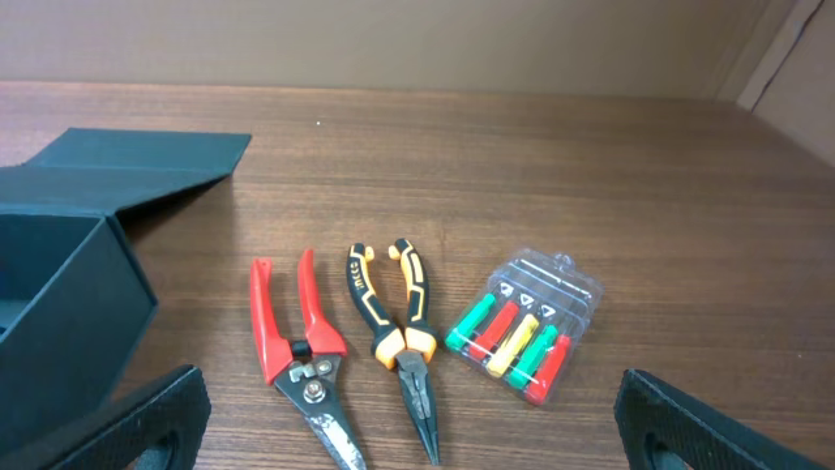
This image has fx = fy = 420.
Query: Grasp planning: width of the screwdriver case near [514, 334]? Tell me briefly.
Result: That'd be about 72 mm.
